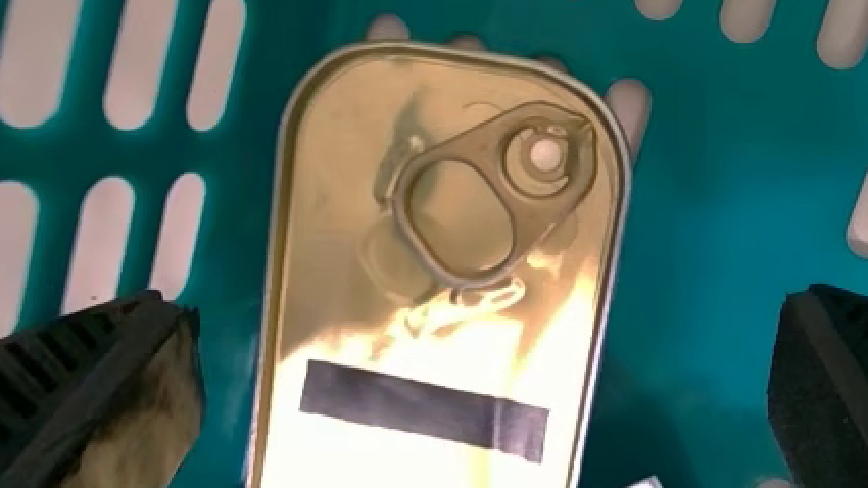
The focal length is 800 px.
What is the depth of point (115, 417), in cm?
9.0
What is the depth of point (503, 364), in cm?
13.2
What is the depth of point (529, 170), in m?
0.13
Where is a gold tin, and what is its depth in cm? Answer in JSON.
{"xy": [438, 378], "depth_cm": 13.4}
